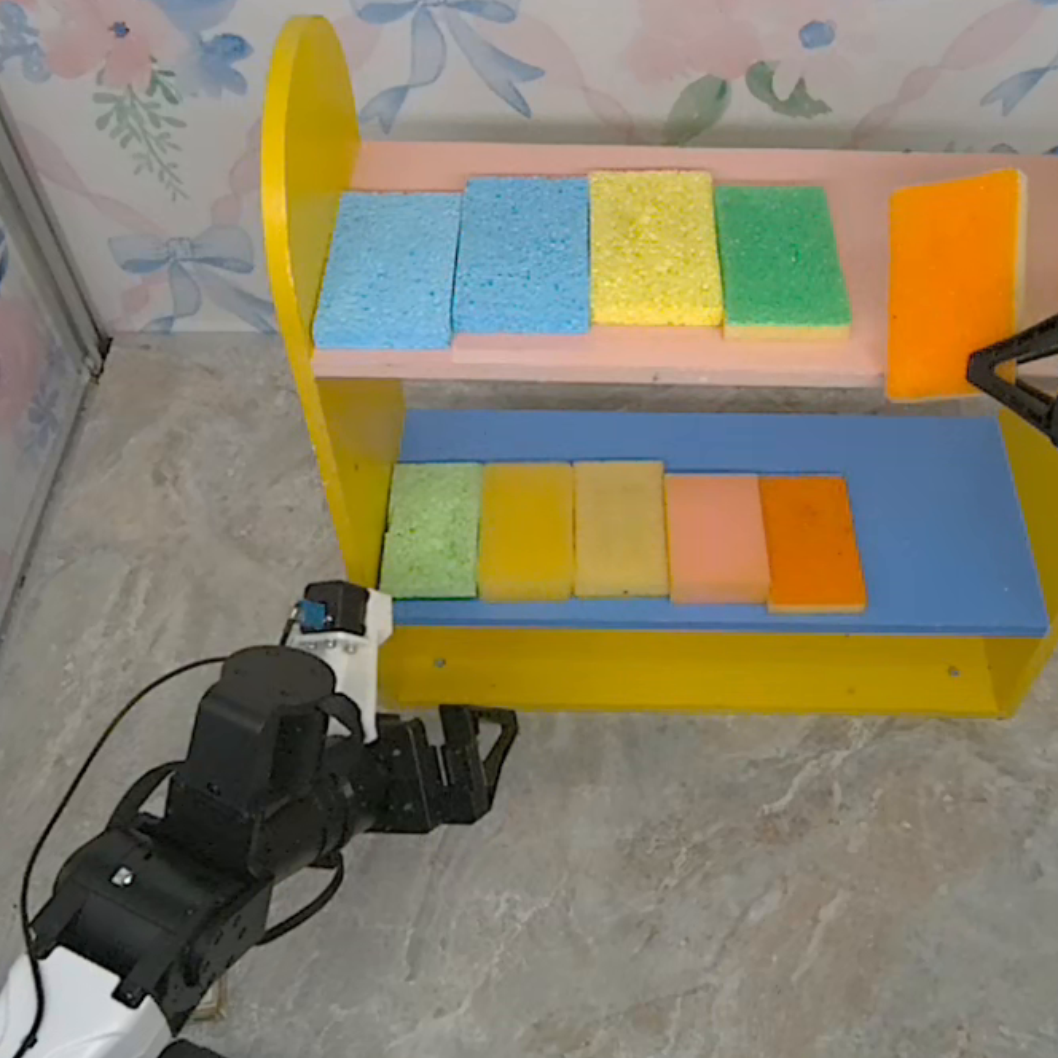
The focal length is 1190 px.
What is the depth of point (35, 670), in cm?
99.5
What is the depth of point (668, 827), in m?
0.91
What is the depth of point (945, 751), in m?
0.95
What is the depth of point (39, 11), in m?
0.98
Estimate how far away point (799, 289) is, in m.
0.67
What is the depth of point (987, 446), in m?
0.96
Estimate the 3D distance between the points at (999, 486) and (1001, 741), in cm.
20.6
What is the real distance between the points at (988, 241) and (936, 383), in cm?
7.7
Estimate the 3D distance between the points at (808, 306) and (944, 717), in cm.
46.2
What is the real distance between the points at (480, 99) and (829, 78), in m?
0.31
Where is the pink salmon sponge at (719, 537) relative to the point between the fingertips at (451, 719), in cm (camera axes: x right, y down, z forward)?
18.5, -11.3, 9.2
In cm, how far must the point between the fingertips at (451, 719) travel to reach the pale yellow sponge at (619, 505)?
21.3
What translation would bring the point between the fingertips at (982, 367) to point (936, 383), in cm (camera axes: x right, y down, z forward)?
-2.3, 0.8, 0.5
